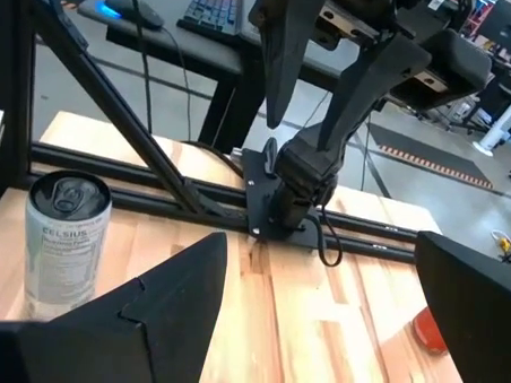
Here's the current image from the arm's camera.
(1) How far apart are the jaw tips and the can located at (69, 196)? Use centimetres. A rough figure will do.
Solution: The can located at (69, 196) is 24 cm away.
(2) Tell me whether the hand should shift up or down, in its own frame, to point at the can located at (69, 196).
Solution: Move down.
